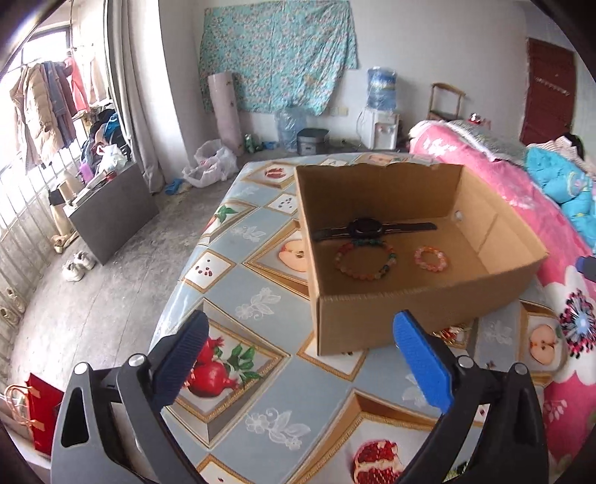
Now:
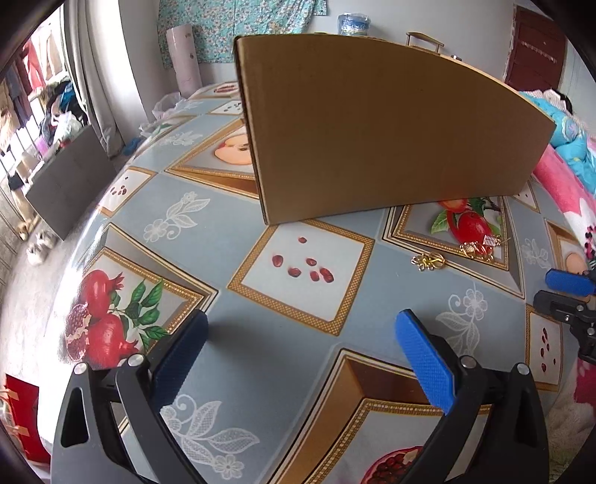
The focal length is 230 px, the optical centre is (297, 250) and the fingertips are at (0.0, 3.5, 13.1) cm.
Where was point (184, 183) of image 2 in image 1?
[259, 278]
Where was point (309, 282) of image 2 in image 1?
[339, 354]
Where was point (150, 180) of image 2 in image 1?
[231, 269]
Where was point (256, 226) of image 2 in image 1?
[310, 319]
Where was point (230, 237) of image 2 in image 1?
[296, 324]
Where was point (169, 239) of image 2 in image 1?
[256, 320]
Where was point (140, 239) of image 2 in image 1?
[233, 316]
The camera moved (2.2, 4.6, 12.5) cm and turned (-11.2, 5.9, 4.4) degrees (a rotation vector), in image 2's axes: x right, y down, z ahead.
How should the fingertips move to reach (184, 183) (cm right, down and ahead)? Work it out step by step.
Same point in image 1: (259, 278)
Lens distortion: too large to triangulate
Estimated depth ≈ 19.1 cm
Right of the camera ≈ -10.7 cm
Down from the camera ≈ -6.4 cm
From the fingertips = (right, down, depth) - fingertips = (-10.7, -6.4, 19.1) - (0.0, 3.5, 13.1) = (-10.7, -9.9, 6.0) cm
If I closed now, would that point be between the fingertips? no
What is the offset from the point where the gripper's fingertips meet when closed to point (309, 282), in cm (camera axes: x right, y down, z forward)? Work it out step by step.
Same point in image 1: (339, 354)
Lens distortion: too large to triangulate
Estimated depth ≈ 13.6 cm
Right of the camera = (x - centre x) × depth / focal length = (309 - 297) × 13.6 / 230 = 0.7 cm
Down from the camera = (y - centre y) × depth / focal length = (282 - 250) × 13.6 / 230 = 1.9 cm
From the fingertips = (right, down, depth) - fingertips = (0.7, 1.9, 13.6) - (0.0, 3.5, 13.1) = (0.7, -1.6, 0.5) cm
If I closed now, would that point be between the fingertips? maybe
